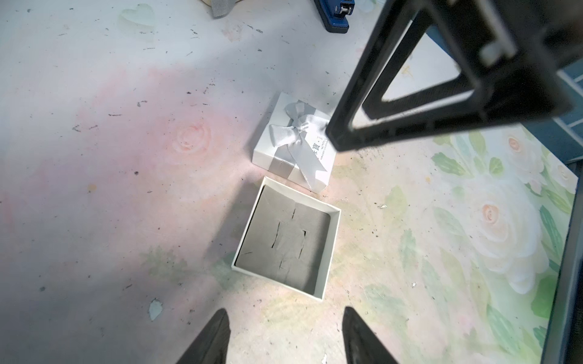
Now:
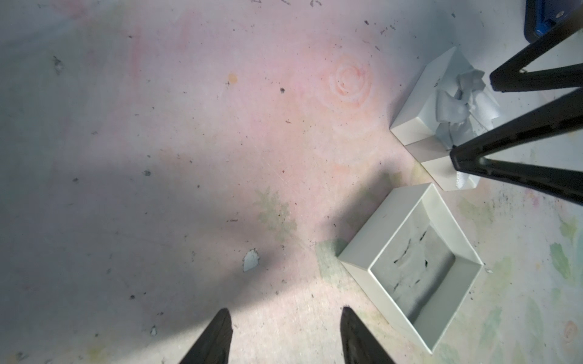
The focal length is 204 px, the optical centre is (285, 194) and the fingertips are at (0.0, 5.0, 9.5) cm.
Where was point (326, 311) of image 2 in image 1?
[241, 315]
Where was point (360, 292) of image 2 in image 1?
[266, 284]
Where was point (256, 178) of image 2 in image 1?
[137, 245]
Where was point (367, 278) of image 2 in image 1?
[246, 273]
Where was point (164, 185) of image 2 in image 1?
[59, 291]
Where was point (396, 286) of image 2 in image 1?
[280, 264]
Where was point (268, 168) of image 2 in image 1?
[144, 233]
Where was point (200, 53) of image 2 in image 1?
[60, 184]
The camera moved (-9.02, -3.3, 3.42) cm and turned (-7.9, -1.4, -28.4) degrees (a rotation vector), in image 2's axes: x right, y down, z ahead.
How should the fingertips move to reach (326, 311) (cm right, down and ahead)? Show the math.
Match in image 1: (241, 315)
Lens distortion: small
Corrected for the turn = (241, 315) rotated by (7.9, 1.4, 28.4) degrees = (206, 249)
Shift in x = 206 - 326 = -120 px
Pixels from centre = 206 - 285 = -79 px
Depth = (focal length × move right - pixels from centre × move ahead) / shift = (204 × (-9.02) - (-79) × 3.42) / (-120) = (-1840.08 - (-270.18)) / (-120) = -1569.9 / (-120) = 13.1 cm
Right of the camera ≈ 2.6 cm
Down from the camera ≈ 7.0 cm
Offset = (right, down, depth) - fingertips = (2.6, 7.0, 13.1) - (0.0, 5.0, 9.5) = (2.6, 2.0, 3.6) cm
Would closing now pinch that exact spot? no
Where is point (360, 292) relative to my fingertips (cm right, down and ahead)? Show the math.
Match in image 1: (266, 284)
Lens distortion: small
Corrected for the turn = (266, 284) rotated by (7.9, 1.4, 28.4) degrees = (240, 236)
Shift in x = 240 - 360 = -120 px
Pixels from centre = 240 - 285 = -45 px
Depth = (focal length × move right - pixels from centre × move ahead) / shift = (204 × (-9.02) - (-45) × 3.42) / (-120) = (-1840.08 - (-153.9)) / (-120) = -1686.18 / (-120) = 14.1 cm
Right of the camera ≈ 5.2 cm
Down from the camera ≈ 6.3 cm
Offset = (right, down, depth) - fingertips = (5.2, 6.3, 14.1) - (0.0, 5.0, 9.5) = (5.2, 1.3, 4.6) cm
Would closing now pinch that exact spot? no
